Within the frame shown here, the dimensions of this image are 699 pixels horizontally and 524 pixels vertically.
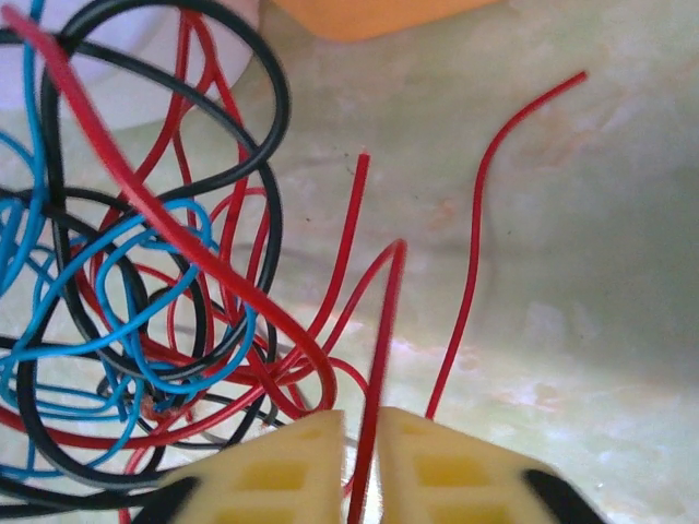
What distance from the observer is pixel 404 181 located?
183mm

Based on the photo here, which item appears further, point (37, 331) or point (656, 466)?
point (656, 466)

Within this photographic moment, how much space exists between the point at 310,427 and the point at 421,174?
126mm

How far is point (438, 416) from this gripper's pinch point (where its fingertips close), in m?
0.08

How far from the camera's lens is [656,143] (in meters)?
0.14

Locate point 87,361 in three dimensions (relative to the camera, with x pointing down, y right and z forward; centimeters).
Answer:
(6.3, -16.8, 26.8)

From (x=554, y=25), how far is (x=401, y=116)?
0.218 feet

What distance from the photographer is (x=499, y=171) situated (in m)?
0.17

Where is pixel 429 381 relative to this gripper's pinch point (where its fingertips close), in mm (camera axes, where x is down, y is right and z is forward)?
(11, 29, 77)

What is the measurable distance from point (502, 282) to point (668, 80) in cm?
8.7

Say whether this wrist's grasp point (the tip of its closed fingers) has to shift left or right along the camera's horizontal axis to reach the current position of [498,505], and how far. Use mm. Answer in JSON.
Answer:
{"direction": "right", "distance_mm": 18}

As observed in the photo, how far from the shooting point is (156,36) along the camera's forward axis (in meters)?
0.17

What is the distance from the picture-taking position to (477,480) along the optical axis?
0.07 m

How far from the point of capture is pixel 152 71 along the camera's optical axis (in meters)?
0.09

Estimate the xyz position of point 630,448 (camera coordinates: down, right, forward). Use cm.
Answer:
(6.1, 9.1, 13.8)

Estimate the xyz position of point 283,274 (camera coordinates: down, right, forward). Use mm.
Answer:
(6, -33, 207)

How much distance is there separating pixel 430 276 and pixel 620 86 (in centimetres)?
9.6

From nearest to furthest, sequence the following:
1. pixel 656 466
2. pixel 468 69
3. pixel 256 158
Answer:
pixel 256 158
pixel 656 466
pixel 468 69

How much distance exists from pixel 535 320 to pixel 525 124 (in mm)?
74

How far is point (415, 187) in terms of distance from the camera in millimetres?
180

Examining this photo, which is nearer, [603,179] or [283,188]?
[603,179]

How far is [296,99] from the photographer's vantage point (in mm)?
213

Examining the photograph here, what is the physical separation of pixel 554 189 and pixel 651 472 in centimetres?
9.9

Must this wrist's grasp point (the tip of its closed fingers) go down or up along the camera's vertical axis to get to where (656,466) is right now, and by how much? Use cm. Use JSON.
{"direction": "down", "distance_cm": 2.9}

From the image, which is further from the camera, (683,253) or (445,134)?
(445,134)

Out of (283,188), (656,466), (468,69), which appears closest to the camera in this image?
(656,466)

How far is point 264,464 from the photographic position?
0.07m
